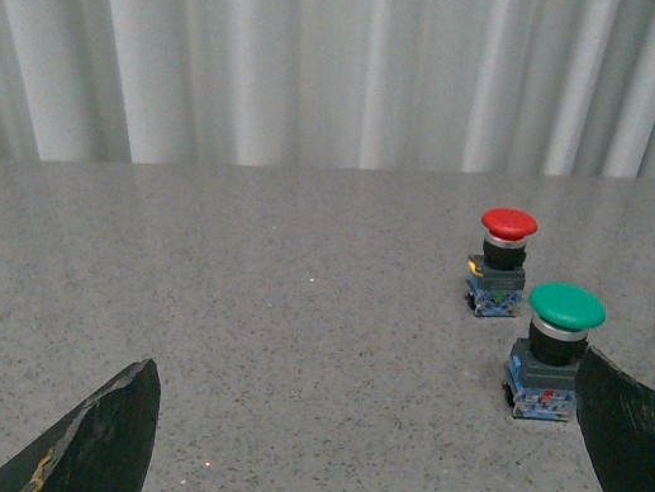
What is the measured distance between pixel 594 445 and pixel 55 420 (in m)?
0.28

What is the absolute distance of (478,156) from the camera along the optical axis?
678 millimetres

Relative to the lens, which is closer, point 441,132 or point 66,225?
point 66,225

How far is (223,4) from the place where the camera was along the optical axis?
60.2 cm

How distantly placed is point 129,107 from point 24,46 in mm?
137

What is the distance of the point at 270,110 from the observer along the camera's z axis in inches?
25.91

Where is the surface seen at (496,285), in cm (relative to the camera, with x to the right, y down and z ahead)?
(12.3, 2.9, 37.1)

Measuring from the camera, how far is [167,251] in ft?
1.52

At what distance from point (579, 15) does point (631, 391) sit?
2.149 ft

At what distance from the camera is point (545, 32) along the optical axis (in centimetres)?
63.2

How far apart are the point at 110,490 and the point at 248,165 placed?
2.064 ft

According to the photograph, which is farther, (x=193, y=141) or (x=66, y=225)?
(x=193, y=141)

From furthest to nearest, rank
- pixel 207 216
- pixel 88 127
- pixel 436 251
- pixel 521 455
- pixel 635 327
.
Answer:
pixel 88 127 > pixel 207 216 > pixel 436 251 > pixel 635 327 > pixel 521 455

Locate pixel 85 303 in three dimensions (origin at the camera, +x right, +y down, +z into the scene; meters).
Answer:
(-0.186, 0.044, 0.381)

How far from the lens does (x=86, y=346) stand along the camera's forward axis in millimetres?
334

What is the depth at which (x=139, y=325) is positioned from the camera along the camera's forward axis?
0.36 meters

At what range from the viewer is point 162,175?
65.1cm

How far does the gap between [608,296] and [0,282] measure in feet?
1.65

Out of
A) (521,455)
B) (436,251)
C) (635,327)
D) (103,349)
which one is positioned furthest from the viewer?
(436,251)

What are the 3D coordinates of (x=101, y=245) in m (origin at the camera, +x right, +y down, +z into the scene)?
(-0.212, -0.001, 0.468)

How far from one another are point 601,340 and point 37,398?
1.240 feet

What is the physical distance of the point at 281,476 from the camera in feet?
0.82
